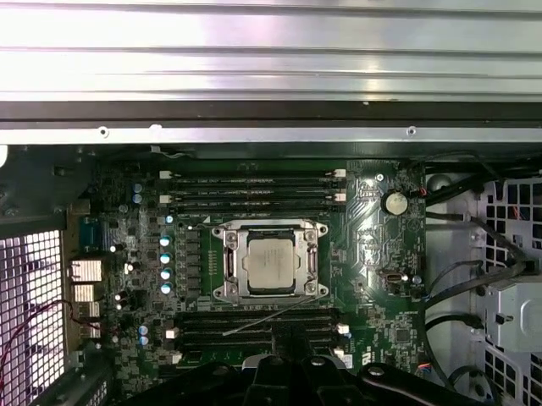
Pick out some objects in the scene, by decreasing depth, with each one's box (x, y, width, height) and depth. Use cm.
black cable: [425, 313, 59, 19], 31.9 cm
black cable: [425, 168, 114, 39], 31.6 cm
black cable: [448, 365, 53, 41], 29.8 cm
green motherboard: [80, 157, 345, 241], 29.8 cm
silver CPU processor: [212, 219, 117, 85], 29.2 cm
blue capacitor: [160, 268, 11, 12], 28.9 cm
blue capacitor: [161, 283, 11, 11], 28.8 cm
blue capacitor: [160, 253, 11, 12], 28.8 cm
black cable: [424, 154, 118, 20], 26.8 cm

